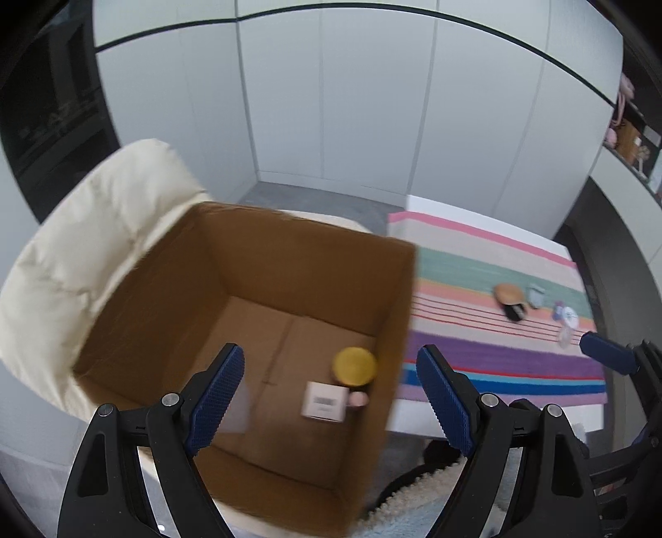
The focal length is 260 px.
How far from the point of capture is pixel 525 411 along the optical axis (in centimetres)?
6.2

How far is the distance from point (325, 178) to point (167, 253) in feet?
3.862

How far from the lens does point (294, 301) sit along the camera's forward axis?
40.7 centimetres

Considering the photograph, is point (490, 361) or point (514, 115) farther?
point (514, 115)

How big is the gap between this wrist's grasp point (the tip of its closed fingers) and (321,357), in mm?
278

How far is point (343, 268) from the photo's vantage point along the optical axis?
310 mm

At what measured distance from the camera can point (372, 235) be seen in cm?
26.2

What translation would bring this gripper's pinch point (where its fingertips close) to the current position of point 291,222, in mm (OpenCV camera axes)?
(-42, -100, 150)

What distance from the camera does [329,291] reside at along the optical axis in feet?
1.162

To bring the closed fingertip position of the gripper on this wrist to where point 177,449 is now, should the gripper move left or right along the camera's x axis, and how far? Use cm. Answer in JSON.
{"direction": "left", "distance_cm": 4.1}

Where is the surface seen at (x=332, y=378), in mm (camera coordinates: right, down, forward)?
(6, 152, 373)

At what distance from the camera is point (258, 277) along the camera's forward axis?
38.6cm

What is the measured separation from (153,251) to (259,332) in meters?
0.225

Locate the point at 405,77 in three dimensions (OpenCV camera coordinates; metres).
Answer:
(0.313, -0.832, 0.761)

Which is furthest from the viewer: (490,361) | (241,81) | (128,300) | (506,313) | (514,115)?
(241,81)

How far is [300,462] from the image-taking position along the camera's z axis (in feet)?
0.952

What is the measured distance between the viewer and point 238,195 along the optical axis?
1316mm

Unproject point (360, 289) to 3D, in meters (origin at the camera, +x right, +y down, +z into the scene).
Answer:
(0.041, 0.012, 0.330)

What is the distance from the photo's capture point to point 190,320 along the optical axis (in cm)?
36.4

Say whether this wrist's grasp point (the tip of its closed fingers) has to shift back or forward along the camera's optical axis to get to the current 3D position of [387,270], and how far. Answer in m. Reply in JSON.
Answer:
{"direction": "forward", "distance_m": 0.156}

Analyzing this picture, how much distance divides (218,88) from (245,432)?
127.3cm

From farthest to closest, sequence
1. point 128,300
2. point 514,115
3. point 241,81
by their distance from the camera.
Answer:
point 241,81 > point 514,115 > point 128,300

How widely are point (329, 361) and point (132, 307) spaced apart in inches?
11.74

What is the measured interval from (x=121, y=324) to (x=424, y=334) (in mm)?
429

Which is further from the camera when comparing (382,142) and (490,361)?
(382,142)

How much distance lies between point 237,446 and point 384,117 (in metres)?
1.223
